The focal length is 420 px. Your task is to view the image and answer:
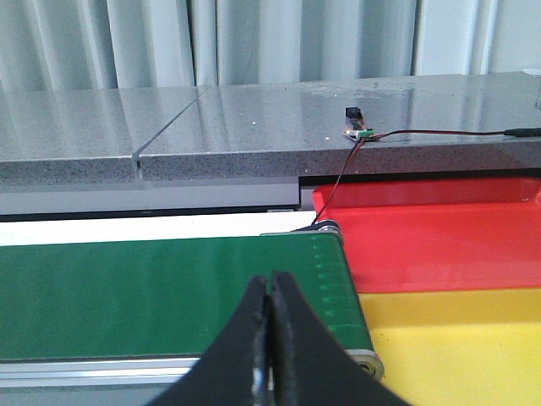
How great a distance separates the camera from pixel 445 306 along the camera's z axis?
0.368 meters

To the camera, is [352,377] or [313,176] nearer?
[352,377]

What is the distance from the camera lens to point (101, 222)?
60.5cm

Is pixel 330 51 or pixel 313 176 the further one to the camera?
pixel 330 51

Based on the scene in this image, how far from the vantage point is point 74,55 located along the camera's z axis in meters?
1.190

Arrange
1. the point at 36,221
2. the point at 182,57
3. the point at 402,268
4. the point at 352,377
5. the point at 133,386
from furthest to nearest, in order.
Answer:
the point at 182,57 → the point at 36,221 → the point at 402,268 → the point at 133,386 → the point at 352,377

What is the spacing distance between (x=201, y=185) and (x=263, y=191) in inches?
3.53

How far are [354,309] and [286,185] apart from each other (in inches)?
12.51

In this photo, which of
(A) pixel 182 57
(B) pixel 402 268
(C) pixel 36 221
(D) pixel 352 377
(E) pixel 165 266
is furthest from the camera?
(A) pixel 182 57

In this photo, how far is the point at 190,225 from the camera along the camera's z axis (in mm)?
582

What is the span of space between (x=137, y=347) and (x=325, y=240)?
0.186 m

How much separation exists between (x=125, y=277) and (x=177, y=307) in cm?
6.6

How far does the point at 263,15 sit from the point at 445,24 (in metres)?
0.475

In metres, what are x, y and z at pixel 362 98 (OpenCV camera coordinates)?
(0.197, -0.197, 0.870)

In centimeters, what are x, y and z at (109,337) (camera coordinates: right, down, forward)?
(-10.7, 9.8, 28.4)

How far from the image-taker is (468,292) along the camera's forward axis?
36.6cm

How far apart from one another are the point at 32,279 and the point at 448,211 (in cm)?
49.7

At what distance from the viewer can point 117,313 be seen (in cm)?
30.7

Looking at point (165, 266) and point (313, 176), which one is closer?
point (165, 266)

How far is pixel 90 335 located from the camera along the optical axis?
287mm

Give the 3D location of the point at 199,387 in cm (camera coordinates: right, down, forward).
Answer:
(-1.0, 3.0, 6.5)

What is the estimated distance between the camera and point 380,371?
10.32 inches

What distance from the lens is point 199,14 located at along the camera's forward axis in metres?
1.097
